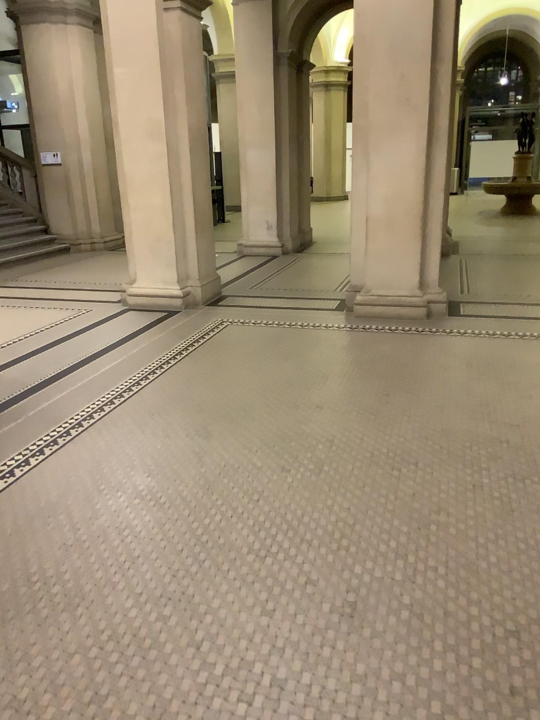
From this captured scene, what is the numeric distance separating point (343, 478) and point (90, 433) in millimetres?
1580

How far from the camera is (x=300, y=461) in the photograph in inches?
126

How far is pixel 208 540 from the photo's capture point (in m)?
2.55

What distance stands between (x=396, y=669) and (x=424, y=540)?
707mm

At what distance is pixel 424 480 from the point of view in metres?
2.96

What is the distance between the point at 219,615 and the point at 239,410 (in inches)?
71.9

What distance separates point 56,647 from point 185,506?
2.97ft

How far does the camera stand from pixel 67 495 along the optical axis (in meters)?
2.93

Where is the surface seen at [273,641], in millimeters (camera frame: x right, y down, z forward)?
(13, 971, 2002)

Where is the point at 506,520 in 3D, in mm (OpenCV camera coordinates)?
(1040, 737, 2611)

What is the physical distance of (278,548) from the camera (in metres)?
2.48

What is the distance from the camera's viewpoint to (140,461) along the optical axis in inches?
128

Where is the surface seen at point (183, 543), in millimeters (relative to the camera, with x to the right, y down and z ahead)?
(-366, 811, 2535)

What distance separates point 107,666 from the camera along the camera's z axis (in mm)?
1915

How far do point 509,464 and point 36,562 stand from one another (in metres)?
2.31

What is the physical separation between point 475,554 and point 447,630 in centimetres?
46

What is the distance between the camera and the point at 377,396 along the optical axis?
13.2ft

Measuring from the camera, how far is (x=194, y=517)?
2.71 meters
